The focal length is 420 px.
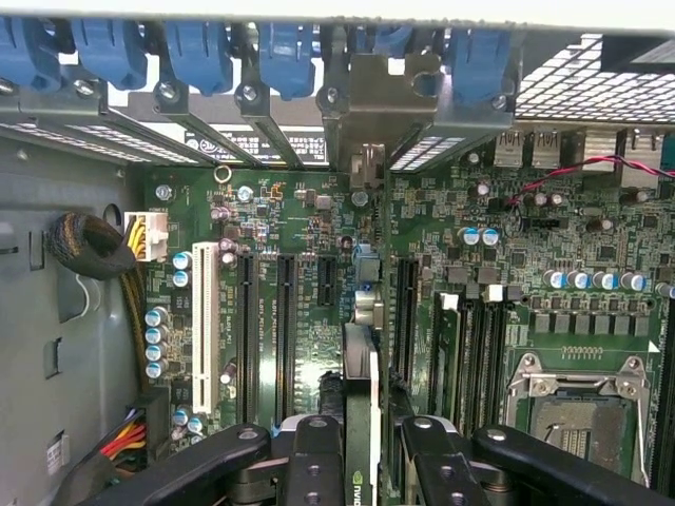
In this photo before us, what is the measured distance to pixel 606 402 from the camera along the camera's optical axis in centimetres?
21.9

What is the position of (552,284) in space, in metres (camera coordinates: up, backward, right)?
(-0.014, -0.213, 0.111)

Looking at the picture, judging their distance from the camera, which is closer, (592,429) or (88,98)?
(88,98)

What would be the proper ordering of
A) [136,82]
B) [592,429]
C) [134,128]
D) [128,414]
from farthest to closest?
[592,429] → [128,414] → [134,128] → [136,82]

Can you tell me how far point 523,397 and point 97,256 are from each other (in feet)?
0.70

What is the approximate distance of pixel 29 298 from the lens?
0.15 metres

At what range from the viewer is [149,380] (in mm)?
216

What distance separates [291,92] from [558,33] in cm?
5.5

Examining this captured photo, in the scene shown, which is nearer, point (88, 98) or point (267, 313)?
point (88, 98)

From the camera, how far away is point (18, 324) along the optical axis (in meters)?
0.14

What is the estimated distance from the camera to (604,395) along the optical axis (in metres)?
0.22

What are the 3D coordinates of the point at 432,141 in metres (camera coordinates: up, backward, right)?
(0.034, -0.123, 0.028)

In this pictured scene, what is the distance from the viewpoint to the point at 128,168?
0.669ft

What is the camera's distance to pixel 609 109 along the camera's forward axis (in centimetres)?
15.5

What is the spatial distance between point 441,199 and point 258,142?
0.338 ft

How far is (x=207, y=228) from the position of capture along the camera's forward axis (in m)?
0.21

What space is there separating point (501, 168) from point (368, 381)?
135 mm

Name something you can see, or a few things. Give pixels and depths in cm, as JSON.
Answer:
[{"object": "gpu", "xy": [359, 370], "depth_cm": 13.7}, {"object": "open CPU socket", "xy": [584, 407], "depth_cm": 21.9}, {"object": "grey metal bracket", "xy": [369, 112], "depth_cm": 10.1}, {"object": "green motherboard", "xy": [285, 211], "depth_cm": 21.2}]
